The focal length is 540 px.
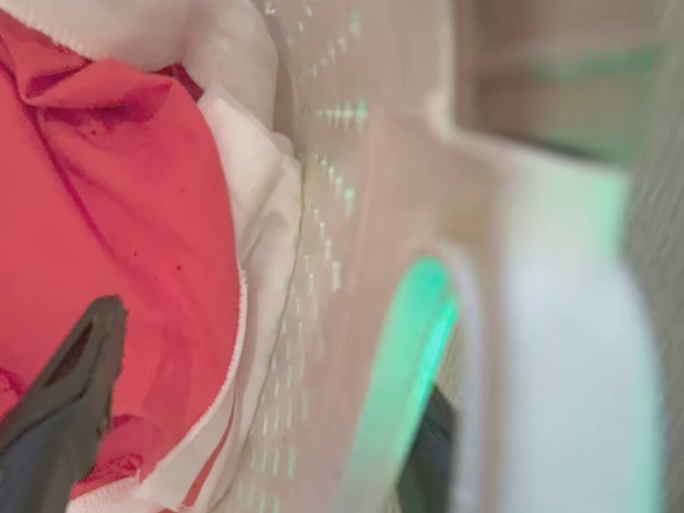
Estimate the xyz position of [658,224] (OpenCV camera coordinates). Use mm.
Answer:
(109, -12, 216)

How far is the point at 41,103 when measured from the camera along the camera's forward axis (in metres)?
0.14

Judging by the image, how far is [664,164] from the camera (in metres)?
0.21

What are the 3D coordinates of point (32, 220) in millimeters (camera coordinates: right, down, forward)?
(-93, -11, 150)

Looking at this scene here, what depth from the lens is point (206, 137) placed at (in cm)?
15.1

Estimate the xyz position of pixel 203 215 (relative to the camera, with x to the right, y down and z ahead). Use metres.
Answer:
(-0.039, -0.011, 0.148)

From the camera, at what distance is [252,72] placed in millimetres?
162

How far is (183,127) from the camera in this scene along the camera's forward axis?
152mm

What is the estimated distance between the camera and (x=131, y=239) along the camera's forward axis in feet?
0.51

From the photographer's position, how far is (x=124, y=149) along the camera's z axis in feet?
0.50

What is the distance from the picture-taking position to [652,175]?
0.694ft

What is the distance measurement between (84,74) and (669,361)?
232mm

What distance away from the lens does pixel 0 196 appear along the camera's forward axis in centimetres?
14.6
